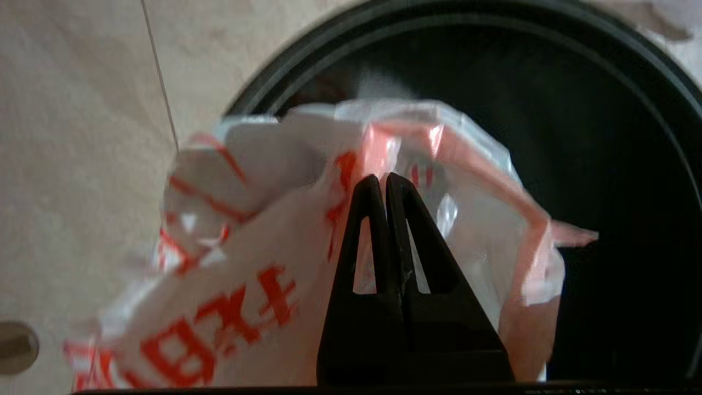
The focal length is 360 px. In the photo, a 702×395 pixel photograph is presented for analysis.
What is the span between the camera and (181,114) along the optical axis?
0.396 m

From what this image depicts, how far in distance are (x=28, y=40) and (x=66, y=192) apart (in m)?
0.164

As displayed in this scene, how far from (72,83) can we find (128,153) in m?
0.094

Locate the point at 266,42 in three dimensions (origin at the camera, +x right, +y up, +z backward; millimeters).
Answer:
(-95, 184, -404)

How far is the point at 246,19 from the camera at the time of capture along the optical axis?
0.401m

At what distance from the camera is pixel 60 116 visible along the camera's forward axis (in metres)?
0.383

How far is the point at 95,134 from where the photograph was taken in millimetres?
387

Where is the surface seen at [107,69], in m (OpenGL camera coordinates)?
(-0.265, 0.147, -0.386)

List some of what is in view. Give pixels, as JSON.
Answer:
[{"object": "new bag", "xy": [263, 258]}]

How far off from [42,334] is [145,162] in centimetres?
22.3

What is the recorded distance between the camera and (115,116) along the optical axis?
38.9cm

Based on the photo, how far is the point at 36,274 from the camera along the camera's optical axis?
389mm

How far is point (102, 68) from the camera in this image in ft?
1.265

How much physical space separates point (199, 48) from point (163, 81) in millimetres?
54

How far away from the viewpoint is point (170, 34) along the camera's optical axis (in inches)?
15.45
